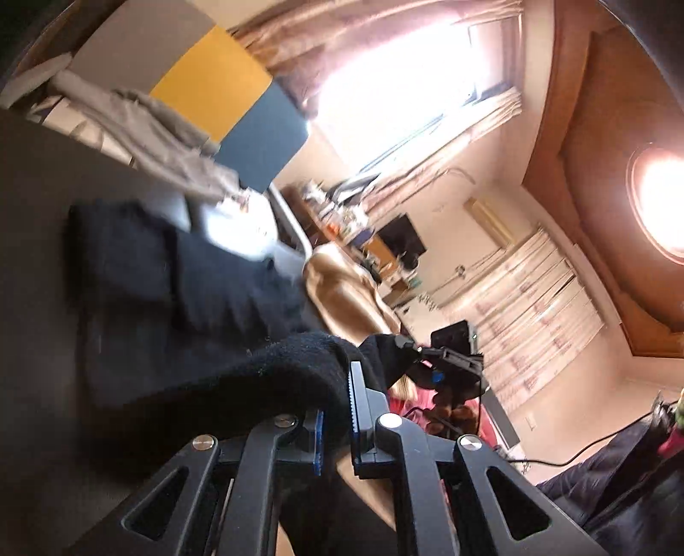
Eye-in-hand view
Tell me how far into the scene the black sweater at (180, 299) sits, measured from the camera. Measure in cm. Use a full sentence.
The range from the camera to the black sweater at (180, 299) is 24.8 centimeters.
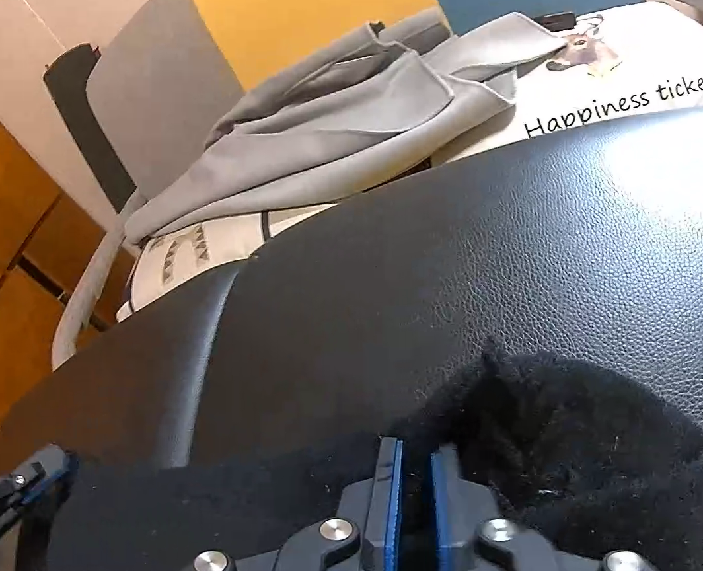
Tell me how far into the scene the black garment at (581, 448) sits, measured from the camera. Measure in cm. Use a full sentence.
The range from the camera to the black garment at (581, 448) is 9.0 centimeters.
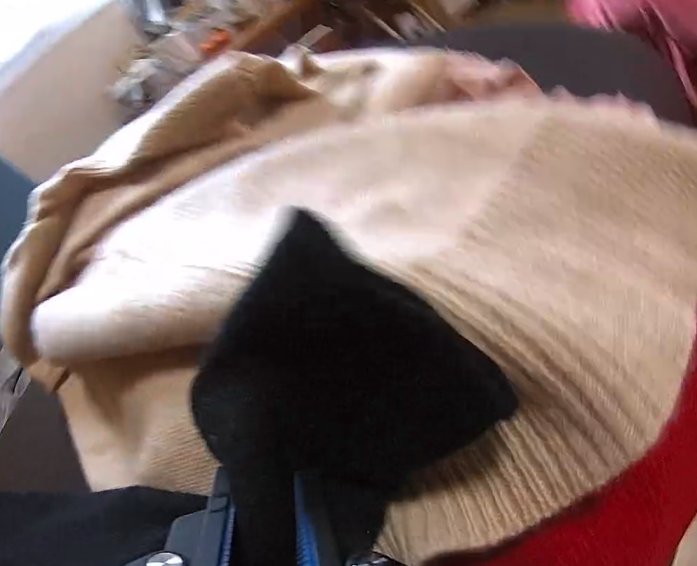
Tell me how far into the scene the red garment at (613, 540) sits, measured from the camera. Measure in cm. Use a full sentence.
The range from the camera to the red garment at (613, 540) is 10.2 centimeters.
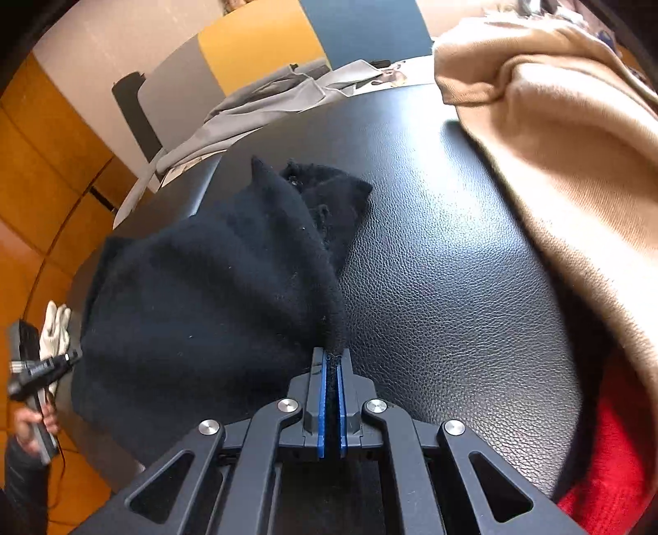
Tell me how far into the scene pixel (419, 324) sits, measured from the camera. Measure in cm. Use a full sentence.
The range from the camera to pixel (419, 324) is 13.3 centimeters.
